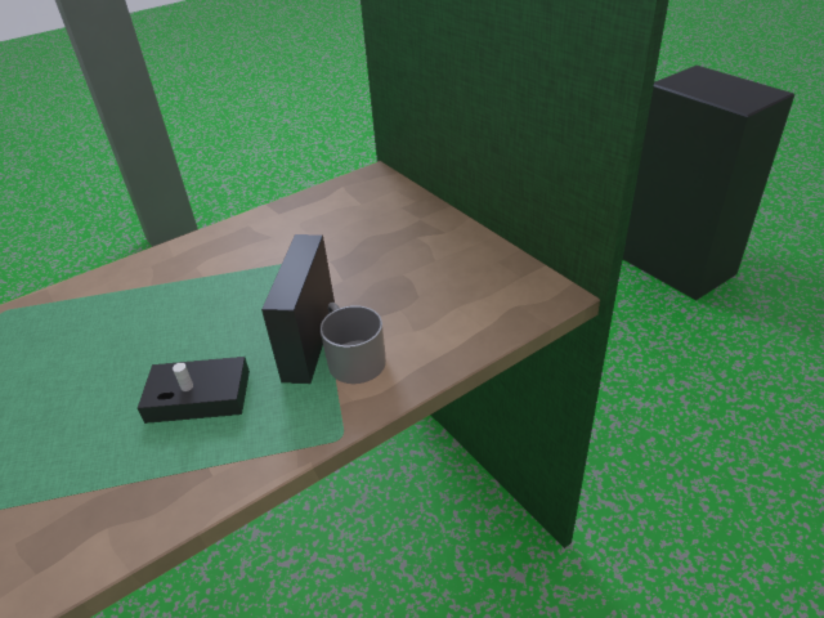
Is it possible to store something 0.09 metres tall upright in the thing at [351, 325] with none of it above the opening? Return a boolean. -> false
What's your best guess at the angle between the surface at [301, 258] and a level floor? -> 0 degrees
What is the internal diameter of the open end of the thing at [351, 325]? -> 0.07 metres
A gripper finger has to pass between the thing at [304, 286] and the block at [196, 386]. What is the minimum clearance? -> 0.04 metres
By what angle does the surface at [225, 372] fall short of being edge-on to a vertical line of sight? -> 90 degrees
